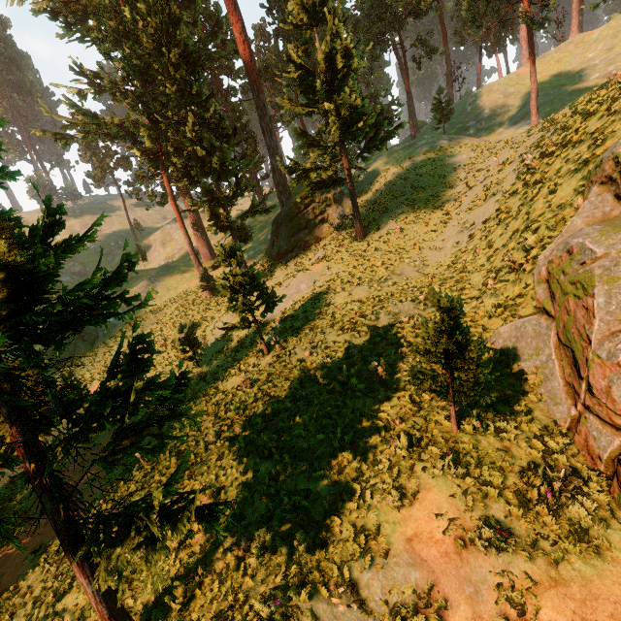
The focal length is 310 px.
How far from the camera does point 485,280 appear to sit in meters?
13.6

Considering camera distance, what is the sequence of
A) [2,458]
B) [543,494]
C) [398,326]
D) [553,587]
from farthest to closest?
[398,326] > [543,494] > [553,587] > [2,458]

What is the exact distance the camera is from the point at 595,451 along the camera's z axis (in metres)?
6.52

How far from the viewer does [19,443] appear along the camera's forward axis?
17.7ft

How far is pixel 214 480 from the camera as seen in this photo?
33.1 ft

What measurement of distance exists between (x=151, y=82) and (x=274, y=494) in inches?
1393

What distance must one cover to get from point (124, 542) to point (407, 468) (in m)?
5.78

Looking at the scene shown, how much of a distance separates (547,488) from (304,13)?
2735 centimetres

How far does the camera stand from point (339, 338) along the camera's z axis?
14031 millimetres

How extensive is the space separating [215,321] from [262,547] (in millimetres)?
21873

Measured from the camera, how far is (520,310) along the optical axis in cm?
1039

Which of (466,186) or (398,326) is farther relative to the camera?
(466,186)

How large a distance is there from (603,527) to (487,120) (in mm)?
51044

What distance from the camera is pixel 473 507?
636 centimetres

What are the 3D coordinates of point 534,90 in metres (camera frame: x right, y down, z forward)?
(21.73, -21.36, 30.17)

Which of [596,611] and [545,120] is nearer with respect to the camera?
[596,611]

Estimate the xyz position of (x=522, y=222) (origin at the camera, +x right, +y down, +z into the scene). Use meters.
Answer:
(8.86, -3.67, 12.98)

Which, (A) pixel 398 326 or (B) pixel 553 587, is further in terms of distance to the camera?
(A) pixel 398 326

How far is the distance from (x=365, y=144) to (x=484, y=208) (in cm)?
1049

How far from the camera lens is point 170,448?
543 inches

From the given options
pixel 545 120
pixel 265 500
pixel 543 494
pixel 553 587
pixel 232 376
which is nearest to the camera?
pixel 553 587

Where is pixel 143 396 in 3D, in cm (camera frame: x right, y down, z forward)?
(-274, 141, 508)

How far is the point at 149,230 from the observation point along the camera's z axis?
7081 centimetres
